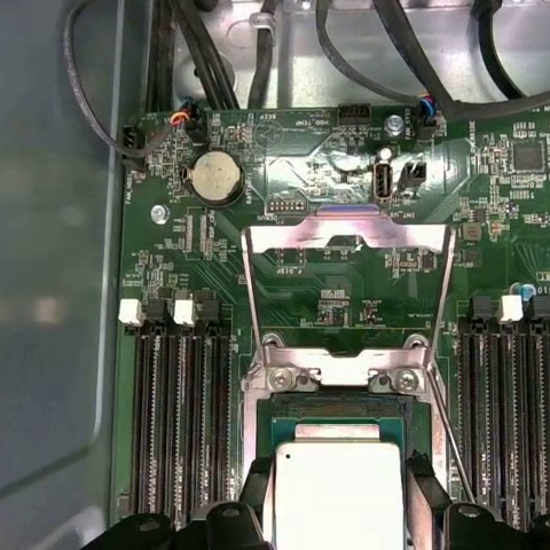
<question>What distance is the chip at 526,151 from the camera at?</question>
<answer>About 17.6 cm</answer>
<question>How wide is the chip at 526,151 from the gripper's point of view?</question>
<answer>About 1.1 cm</answer>
